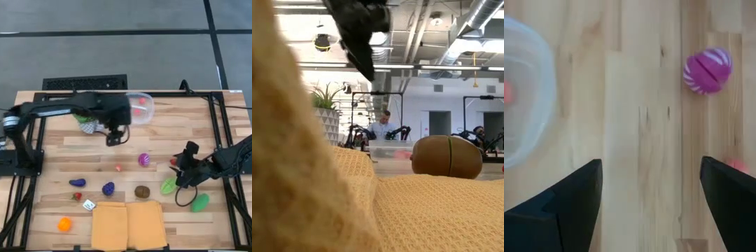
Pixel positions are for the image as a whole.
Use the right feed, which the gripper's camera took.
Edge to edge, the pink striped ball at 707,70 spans 5.1cm.
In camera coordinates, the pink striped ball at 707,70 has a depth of 24.7cm.
